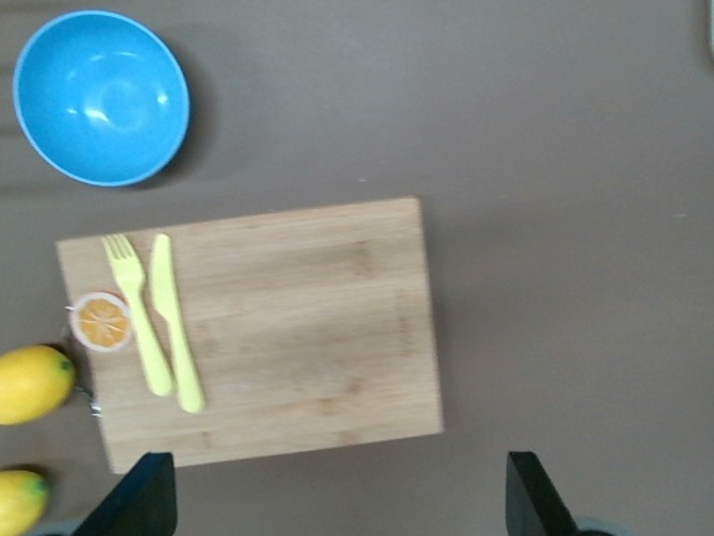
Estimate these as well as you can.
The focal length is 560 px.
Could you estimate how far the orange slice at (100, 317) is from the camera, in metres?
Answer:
about 0.516 m
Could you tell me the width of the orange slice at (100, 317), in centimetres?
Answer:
about 5.5 cm
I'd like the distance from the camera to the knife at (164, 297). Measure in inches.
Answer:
about 20.3 in
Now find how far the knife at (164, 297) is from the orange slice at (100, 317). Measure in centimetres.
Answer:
about 6.3 cm
